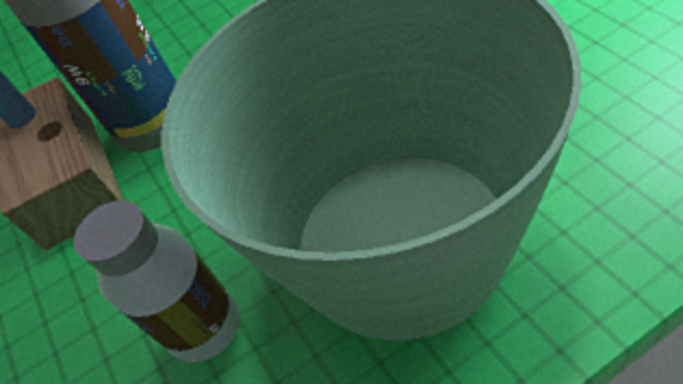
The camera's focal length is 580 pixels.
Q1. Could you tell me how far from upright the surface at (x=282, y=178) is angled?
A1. 12 deg

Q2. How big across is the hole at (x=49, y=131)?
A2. 1.7 centimeters

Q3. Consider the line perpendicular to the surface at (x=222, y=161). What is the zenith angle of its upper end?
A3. 79 deg

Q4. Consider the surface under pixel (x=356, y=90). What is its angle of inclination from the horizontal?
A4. 78 deg

